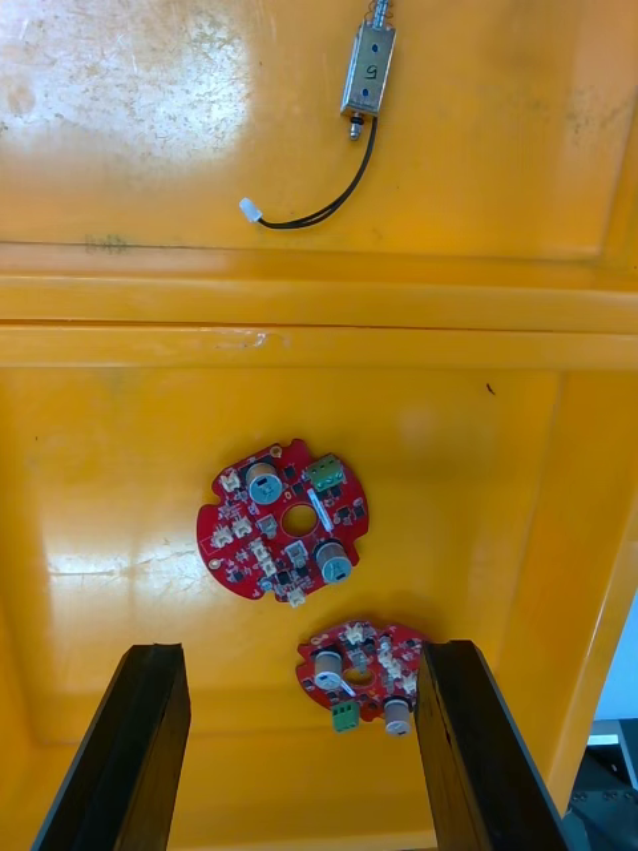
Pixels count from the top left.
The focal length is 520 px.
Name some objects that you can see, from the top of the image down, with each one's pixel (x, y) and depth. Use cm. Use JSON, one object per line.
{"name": "red circuit board", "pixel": [243, 544], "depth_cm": 27.2}
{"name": "red circuit board", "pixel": [380, 665], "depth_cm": 31.7}

